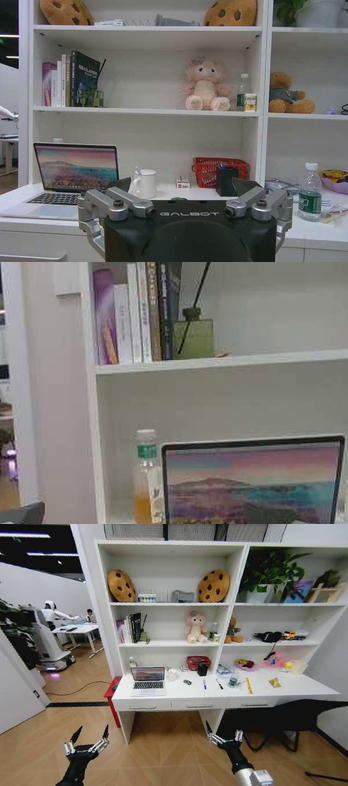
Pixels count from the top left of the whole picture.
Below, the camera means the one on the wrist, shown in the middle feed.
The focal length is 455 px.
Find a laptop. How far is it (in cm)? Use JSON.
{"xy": [250, 488], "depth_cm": 77.9}
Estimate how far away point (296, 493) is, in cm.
77.8
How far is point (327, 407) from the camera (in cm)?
112.3
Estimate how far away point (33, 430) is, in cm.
119.8
